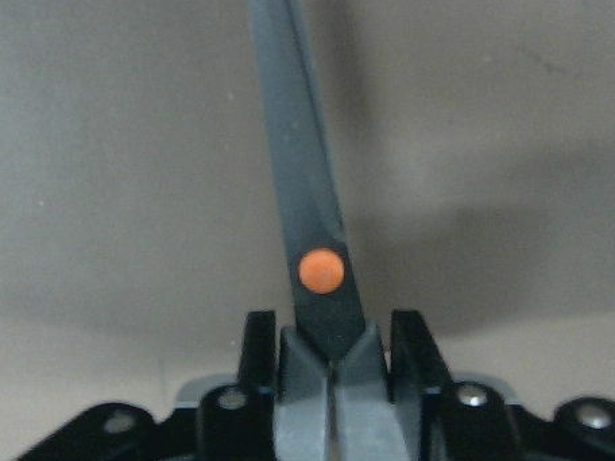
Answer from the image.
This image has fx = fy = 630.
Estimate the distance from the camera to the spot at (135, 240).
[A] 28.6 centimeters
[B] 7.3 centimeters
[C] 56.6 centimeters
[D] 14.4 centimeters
D
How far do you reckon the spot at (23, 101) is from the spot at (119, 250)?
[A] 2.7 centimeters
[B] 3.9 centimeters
B
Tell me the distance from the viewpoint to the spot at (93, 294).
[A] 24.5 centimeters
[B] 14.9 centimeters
B
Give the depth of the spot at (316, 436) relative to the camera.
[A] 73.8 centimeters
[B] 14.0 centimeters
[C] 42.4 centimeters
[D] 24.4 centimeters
B
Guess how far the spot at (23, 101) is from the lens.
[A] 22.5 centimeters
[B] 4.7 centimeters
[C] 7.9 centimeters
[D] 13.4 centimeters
D
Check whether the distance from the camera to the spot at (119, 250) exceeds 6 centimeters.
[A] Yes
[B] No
A
